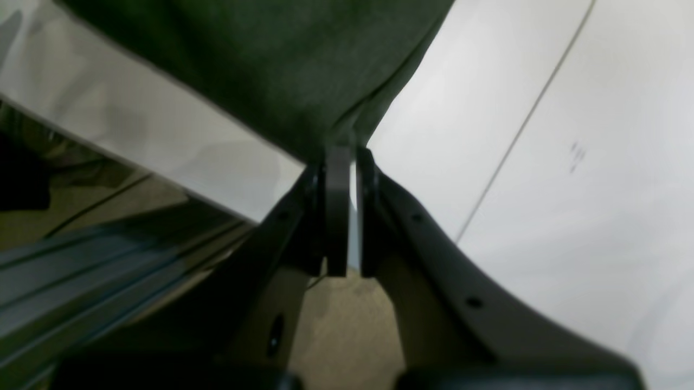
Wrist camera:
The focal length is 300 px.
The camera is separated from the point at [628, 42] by 16.1 cm.
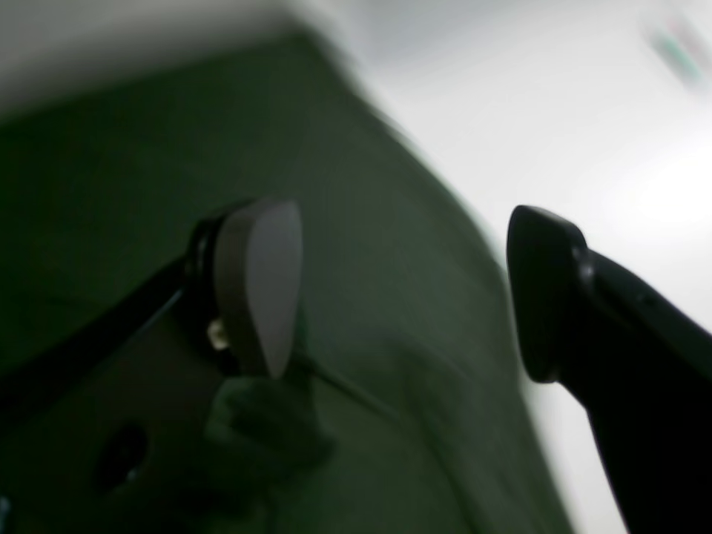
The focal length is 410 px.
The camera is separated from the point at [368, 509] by 26.2 cm.
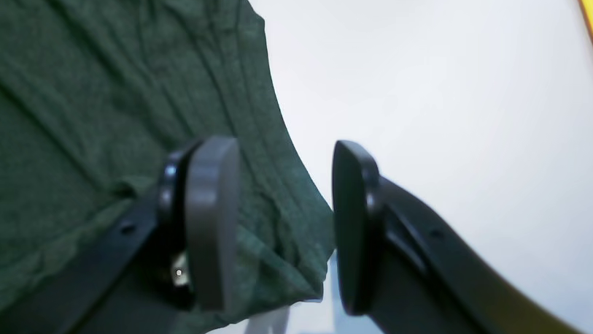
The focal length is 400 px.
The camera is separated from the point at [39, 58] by 25.8 cm.
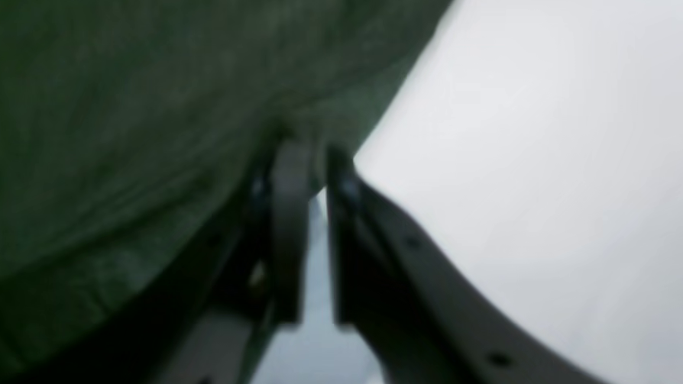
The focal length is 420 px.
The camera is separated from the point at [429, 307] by 6.4 cm.
